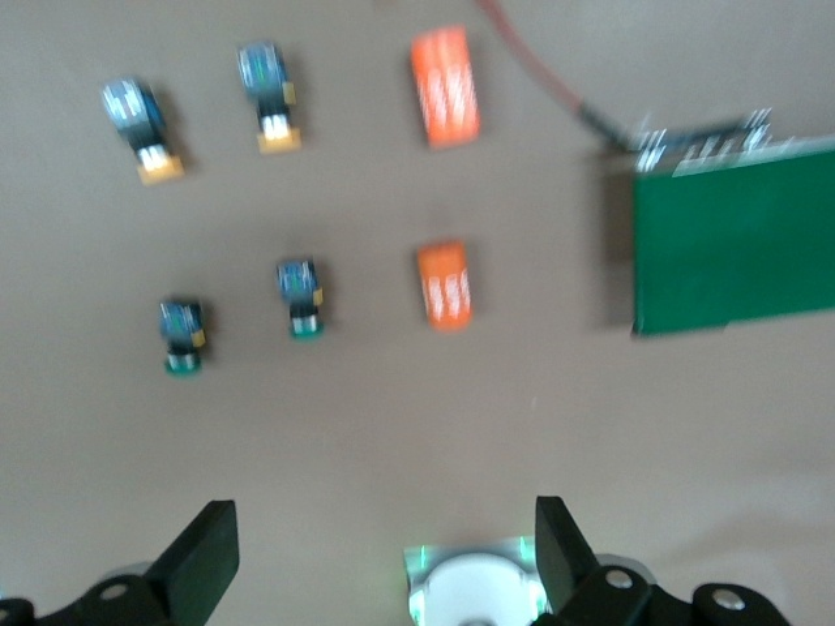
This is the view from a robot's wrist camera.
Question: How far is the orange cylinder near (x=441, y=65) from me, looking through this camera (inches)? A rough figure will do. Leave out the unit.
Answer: 16

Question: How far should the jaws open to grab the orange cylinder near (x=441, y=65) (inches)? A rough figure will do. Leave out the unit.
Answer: 2

